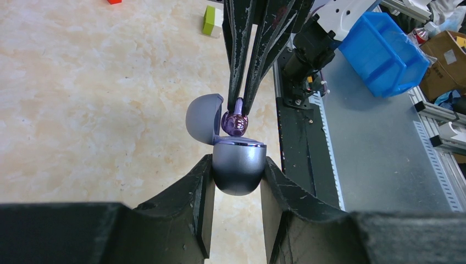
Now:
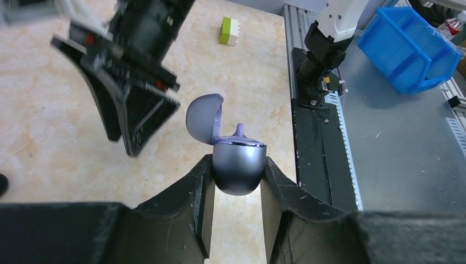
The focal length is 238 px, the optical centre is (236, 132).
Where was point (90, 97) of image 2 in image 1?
[53, 86]
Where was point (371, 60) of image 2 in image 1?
[350, 62]
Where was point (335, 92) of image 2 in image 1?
[317, 92]
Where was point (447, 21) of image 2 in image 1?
[415, 30]
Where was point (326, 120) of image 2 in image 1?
[310, 121]
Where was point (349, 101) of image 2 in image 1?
[330, 102]
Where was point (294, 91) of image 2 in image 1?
[279, 89]
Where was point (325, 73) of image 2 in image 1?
[312, 73]
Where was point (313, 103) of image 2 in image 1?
[298, 102]
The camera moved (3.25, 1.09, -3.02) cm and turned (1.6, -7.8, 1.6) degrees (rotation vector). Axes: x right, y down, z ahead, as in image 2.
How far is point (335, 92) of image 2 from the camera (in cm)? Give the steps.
Match in image 1: (317, 92)
Lens distortion: small
Corrected for the turn = (317, 92) rotated by (-1.6, 7.8, -1.6) degrees = (354, 94)
Disparity in x = 354 - 335 = 19 px
Pixels from centre = 354 - 236 = 118 px
Depth = (focal length × move right - pixels from centre × move ahead) / disparity = (238 × 3.25 - 118 × (-3.02)) / 19 = (773.5 - (-356.36)) / 19 = 1129.86 / 19 = 59.5 cm
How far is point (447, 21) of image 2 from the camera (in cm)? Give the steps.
Match in image 1: (415, 30)
Lens distortion: small
Corrected for the turn = (415, 30) rotated by (-1.6, 7.8, -1.6) degrees = (466, 20)
Disparity in x = 466 - 447 = 19 px
Pixels from centre = 466 - 236 = 230 px
Depth = (focal length × move right - pixels from centre × move ahead) / disparity = (238 × 3.25 - 230 × (-3.02)) / 19 = (773.5 - (-694.6)) / 19 = 1468.1 / 19 = 77.3 cm
